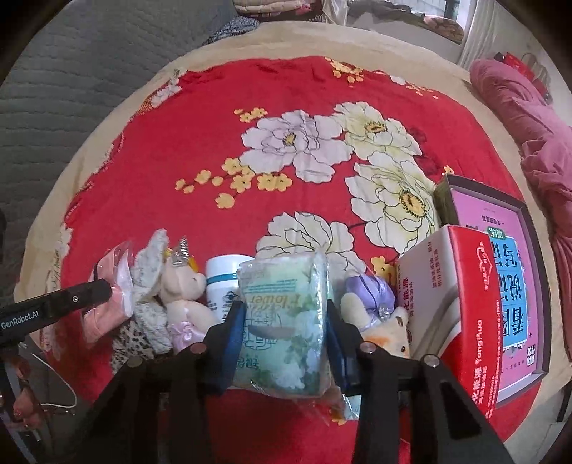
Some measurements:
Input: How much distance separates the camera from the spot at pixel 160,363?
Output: About 6.8 cm.
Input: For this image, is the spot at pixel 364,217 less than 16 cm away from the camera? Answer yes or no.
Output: No.
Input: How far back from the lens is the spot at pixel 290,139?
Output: About 29.1 cm.
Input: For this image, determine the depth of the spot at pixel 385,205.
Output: About 23.3 cm.
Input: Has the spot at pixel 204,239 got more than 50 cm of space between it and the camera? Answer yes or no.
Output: No.
